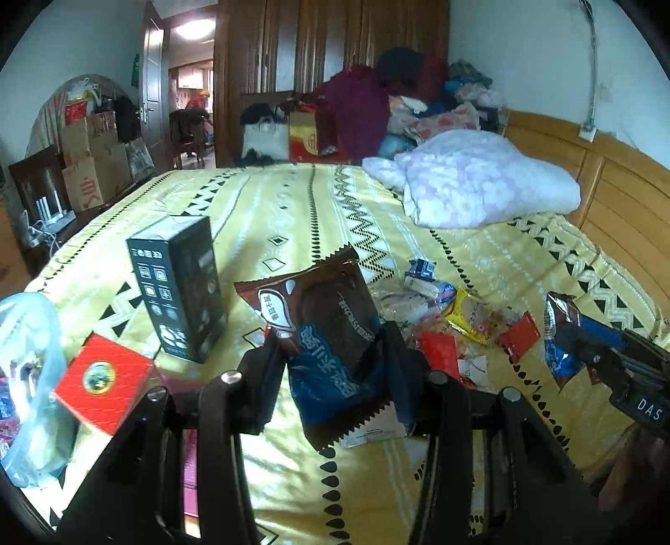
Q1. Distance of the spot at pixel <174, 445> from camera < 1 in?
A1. no

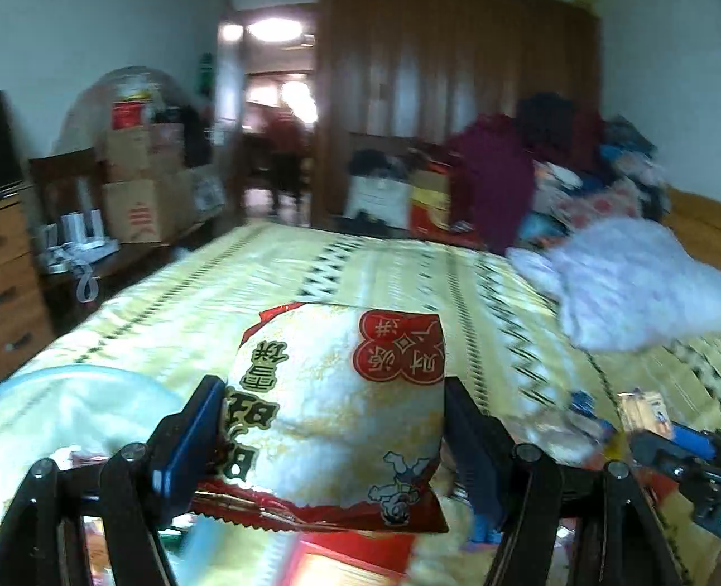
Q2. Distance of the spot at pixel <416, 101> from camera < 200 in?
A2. yes

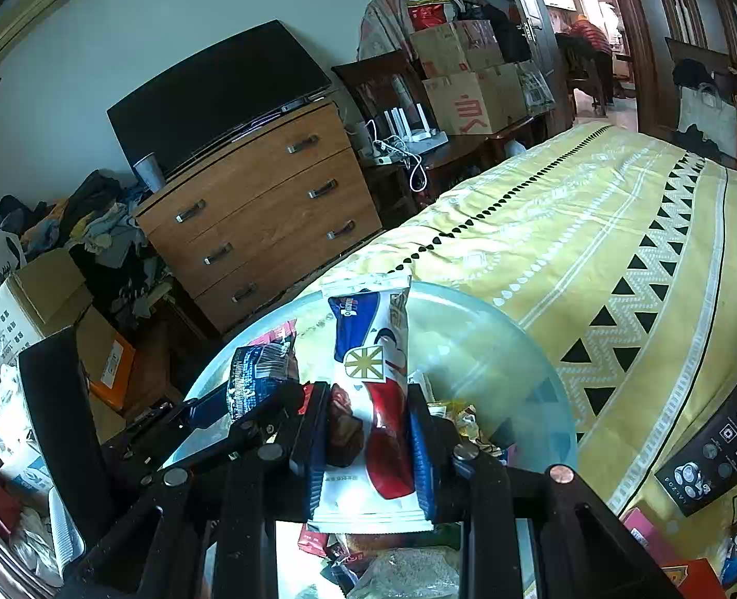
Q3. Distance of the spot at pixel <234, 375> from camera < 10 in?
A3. yes

